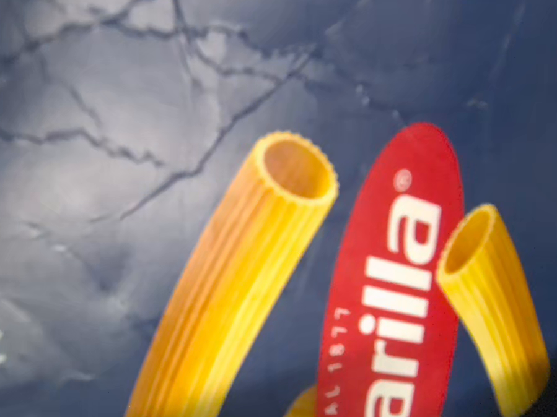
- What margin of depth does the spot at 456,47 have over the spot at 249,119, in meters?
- around 0.025 m
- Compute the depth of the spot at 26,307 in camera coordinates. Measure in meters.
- around 0.052 m
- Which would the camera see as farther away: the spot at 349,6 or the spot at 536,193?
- the spot at 536,193
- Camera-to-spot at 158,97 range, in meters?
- around 0.062 m
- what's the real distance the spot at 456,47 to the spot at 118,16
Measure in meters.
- around 0.067 m
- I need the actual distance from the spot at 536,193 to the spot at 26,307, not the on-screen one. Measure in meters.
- around 0.112 m
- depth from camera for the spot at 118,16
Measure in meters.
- around 0.058 m
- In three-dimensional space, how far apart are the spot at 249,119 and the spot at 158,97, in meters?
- around 0.016 m
